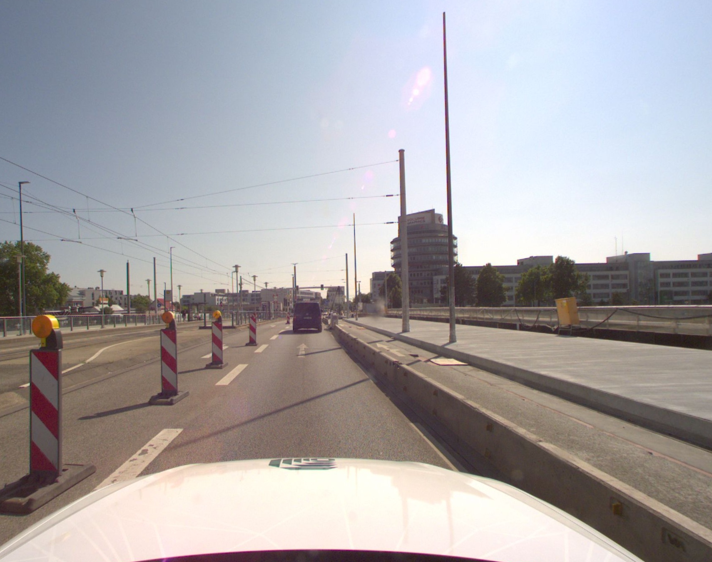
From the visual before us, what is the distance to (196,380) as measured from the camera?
8.18m

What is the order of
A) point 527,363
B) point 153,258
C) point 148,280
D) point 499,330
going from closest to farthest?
point 527,363 < point 499,330 < point 148,280 < point 153,258

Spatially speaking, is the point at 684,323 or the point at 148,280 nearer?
the point at 684,323

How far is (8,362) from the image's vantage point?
30.5 ft

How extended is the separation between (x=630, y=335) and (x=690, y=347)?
2121 millimetres

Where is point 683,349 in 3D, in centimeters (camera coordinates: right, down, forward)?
(799, 172, 1137)

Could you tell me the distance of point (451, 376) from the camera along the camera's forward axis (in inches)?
360

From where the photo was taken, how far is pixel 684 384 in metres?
7.19

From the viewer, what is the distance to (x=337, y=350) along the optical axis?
14.5 meters

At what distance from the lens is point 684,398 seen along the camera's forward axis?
20.4ft

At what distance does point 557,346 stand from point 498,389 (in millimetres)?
6392

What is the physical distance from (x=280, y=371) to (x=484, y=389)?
448 centimetres

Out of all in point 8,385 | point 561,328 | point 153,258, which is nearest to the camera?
point 8,385

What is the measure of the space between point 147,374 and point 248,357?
3.92 m

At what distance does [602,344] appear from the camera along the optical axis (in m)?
13.2

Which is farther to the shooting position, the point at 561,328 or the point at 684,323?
the point at 561,328

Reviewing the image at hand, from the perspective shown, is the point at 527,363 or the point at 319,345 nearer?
the point at 527,363

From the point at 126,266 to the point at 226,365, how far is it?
64775 mm

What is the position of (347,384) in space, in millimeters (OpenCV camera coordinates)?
(-231, 2016, 7922)

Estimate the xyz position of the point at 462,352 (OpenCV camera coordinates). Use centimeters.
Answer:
(301, 210, 1243)

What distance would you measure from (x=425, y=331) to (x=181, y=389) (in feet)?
53.0

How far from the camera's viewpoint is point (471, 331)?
20.6 m

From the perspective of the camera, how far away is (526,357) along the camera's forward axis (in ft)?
35.5
